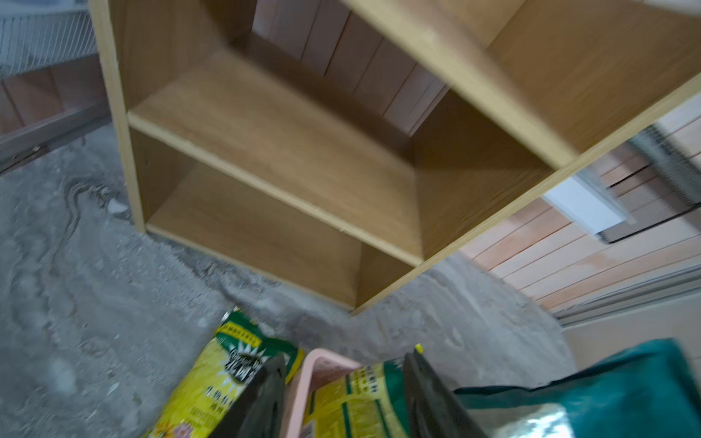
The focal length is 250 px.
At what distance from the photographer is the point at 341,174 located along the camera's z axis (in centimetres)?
28.3

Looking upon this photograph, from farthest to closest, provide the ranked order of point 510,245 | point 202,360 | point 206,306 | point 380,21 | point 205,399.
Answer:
point 510,245
point 206,306
point 202,360
point 205,399
point 380,21

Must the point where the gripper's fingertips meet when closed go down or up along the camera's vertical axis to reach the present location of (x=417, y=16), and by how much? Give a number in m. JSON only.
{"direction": "up", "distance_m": 0.163}

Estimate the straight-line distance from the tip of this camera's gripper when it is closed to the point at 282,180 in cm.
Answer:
17.5

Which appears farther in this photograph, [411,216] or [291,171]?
[411,216]

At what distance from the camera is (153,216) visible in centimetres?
31.0

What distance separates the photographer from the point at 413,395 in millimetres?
82

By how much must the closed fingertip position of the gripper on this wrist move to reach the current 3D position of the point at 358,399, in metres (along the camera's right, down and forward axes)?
(0.013, 0.105, 0.137)

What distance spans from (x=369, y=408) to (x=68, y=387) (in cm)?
27.3

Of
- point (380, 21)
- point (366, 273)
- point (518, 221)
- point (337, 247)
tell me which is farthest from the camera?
point (518, 221)

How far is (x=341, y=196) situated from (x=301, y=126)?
0.101m

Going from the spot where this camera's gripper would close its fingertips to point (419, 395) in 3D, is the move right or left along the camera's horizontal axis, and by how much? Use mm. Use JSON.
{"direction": "right", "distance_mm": 23}

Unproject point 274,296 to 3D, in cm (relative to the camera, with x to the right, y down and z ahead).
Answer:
(-9.9, 9.6, 35.0)

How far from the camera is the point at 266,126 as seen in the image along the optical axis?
0.264m

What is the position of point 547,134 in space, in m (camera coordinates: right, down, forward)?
(0.130, -0.054, 0.156)

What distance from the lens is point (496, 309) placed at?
0.575 m

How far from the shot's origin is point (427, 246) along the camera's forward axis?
0.904 feet

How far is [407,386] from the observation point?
0.090 m

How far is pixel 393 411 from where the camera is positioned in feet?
0.714

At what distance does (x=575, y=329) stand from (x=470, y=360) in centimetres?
46.8

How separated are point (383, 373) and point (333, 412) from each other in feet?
0.194

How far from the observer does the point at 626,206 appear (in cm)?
48.5

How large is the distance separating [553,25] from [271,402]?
366mm

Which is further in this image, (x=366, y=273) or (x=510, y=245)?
(x=510, y=245)

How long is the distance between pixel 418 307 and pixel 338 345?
18.5 centimetres

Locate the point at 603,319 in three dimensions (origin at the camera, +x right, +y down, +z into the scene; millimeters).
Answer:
(680, 233, 641)

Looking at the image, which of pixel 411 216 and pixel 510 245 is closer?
pixel 411 216
